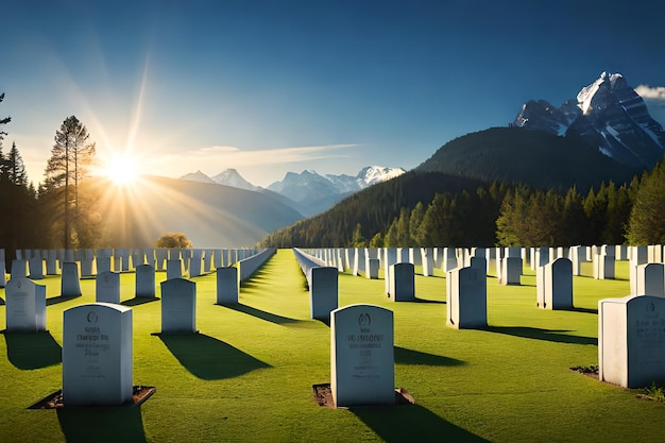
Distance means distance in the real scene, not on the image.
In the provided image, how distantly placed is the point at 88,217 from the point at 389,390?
215 feet

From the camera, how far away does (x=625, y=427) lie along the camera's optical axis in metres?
6.84

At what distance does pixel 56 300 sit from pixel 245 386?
50.2ft

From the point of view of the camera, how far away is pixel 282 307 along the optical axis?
1900 cm

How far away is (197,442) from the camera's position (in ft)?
21.1

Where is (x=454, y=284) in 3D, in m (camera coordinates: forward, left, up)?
(14.24, -3.05, -1.57)

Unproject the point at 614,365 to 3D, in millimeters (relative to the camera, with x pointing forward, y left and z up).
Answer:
(8680, -4310, -2208)

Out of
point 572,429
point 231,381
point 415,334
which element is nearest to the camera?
point 572,429

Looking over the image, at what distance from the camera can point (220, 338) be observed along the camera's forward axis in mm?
12984

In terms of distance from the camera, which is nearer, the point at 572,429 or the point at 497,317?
the point at 572,429

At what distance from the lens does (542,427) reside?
688cm

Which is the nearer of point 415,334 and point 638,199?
point 415,334

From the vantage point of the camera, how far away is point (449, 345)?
468 inches

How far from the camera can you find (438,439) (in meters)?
6.52

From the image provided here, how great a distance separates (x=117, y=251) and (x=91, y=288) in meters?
26.6

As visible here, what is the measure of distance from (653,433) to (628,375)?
1.97m

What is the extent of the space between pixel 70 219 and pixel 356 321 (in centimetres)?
6263

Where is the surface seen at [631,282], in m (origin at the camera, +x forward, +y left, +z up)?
(19.33, -10.18, -2.06)

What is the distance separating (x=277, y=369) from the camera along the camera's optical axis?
9922 mm

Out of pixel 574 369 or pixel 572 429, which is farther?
pixel 574 369

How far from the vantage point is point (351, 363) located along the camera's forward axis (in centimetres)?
775

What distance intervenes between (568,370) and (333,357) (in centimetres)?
445

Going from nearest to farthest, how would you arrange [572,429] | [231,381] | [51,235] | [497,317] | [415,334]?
[572,429] < [231,381] < [415,334] < [497,317] < [51,235]
